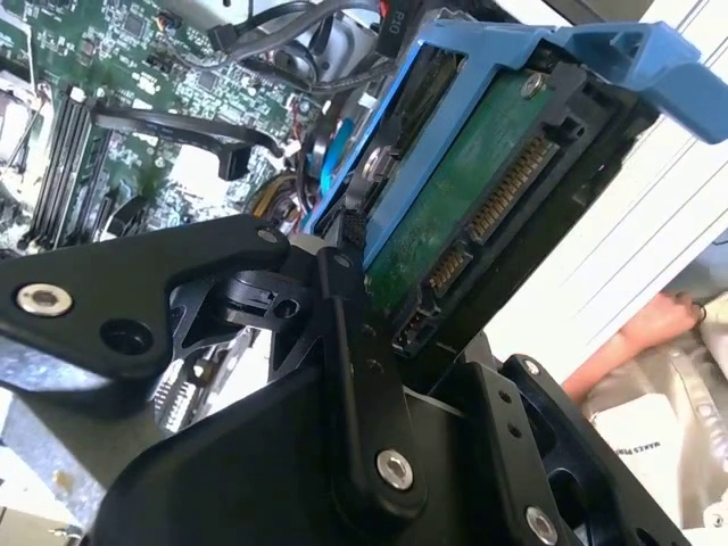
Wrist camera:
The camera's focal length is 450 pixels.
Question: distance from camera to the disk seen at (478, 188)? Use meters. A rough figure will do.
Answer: 0.10

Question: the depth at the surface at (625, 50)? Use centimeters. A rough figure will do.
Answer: 8

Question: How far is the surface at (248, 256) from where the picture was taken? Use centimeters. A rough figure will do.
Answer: 10

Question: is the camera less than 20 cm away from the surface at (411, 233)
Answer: yes

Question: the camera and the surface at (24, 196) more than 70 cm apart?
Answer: no

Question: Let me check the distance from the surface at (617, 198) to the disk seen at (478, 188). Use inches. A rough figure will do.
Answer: 15

